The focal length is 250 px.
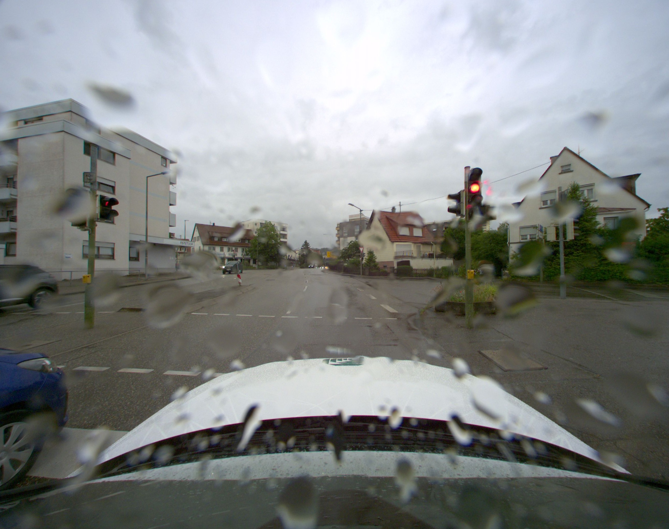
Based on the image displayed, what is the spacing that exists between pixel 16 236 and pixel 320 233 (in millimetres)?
46980

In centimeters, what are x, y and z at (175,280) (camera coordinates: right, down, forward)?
(-1387, 143, 2125)

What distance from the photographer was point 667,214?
23.7 meters

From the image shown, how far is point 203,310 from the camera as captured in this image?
816cm

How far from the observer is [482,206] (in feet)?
17.6

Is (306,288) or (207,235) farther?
(207,235)

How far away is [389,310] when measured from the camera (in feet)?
27.0

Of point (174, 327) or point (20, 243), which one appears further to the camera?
point (20, 243)

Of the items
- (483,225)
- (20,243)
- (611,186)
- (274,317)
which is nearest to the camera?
(274,317)

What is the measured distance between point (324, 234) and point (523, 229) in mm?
44688

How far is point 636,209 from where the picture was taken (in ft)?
60.2

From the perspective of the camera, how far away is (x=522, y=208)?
75.3 ft

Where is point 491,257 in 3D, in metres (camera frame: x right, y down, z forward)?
(17.20, -0.59, 28.37)

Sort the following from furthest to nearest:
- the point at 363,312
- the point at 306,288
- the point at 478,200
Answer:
1. the point at 306,288
2. the point at 363,312
3. the point at 478,200

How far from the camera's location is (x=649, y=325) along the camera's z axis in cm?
510

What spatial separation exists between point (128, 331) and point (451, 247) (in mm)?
41176

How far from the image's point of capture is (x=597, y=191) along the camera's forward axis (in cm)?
1970

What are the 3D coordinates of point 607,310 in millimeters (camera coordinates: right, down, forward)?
(7200, 1255, 6728)

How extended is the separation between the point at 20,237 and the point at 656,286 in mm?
47080

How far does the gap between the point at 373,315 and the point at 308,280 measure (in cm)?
1506

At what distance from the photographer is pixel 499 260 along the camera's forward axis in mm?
29386

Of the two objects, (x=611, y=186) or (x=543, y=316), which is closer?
(x=543, y=316)

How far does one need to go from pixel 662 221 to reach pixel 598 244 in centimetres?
1472
